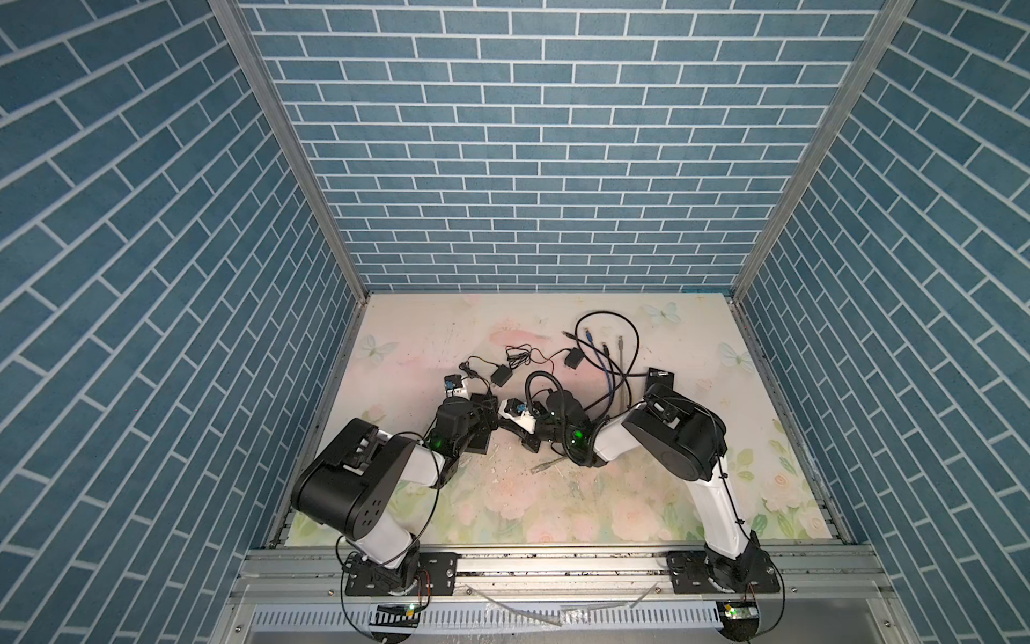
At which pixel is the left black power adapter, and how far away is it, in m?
(503, 374), 1.030 m
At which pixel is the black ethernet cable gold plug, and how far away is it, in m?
(576, 338), 1.114 m
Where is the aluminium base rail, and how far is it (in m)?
(454, 594), 0.732 m
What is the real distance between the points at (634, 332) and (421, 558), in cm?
72.5
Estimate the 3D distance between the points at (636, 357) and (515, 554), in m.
0.545
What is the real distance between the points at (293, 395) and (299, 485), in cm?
54.2
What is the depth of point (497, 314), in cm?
118.4
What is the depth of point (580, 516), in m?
0.828
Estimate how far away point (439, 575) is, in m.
0.747
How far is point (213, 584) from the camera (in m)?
0.693
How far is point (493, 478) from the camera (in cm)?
87.3
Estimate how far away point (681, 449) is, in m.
0.548
